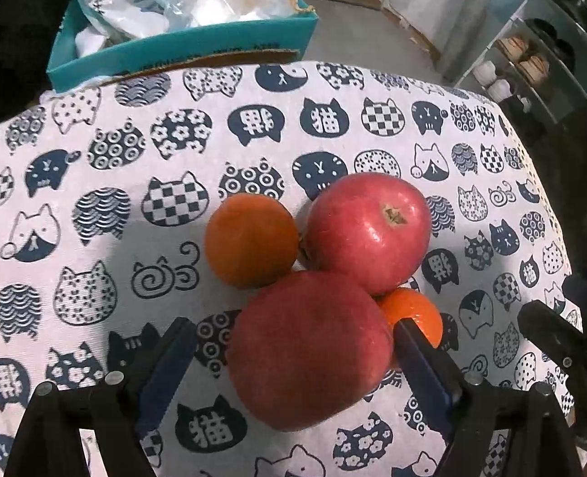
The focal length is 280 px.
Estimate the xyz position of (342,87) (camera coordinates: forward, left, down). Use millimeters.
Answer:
(199, -39, -122)

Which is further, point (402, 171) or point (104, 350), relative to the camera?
point (402, 171)

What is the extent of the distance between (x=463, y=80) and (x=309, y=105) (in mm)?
1037

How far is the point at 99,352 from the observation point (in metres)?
0.12

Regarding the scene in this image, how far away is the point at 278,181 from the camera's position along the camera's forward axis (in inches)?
7.02

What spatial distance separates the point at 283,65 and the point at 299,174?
92 mm

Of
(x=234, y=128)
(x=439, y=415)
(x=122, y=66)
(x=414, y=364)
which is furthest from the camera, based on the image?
(x=122, y=66)

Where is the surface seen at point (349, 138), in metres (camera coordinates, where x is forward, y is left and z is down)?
(0.200, -0.042, -0.076)

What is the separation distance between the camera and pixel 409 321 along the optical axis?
10.4cm

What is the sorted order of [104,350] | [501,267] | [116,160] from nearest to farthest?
[104,350], [116,160], [501,267]

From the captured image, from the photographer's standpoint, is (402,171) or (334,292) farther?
(402,171)

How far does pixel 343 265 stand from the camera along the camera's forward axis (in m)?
0.12

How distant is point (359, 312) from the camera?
9.6cm

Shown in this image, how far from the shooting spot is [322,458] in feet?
0.41

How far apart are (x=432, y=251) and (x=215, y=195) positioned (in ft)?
0.53

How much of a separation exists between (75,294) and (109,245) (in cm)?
3.6

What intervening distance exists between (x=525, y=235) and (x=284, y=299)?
274 mm

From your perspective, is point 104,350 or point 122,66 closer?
point 104,350

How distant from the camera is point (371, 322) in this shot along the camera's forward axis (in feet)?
0.31

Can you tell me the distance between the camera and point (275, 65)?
18.4 cm

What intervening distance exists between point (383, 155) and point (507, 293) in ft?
0.56

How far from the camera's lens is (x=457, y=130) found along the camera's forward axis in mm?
230

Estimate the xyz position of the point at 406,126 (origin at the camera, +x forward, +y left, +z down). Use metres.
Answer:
(0.213, -0.098, -0.097)
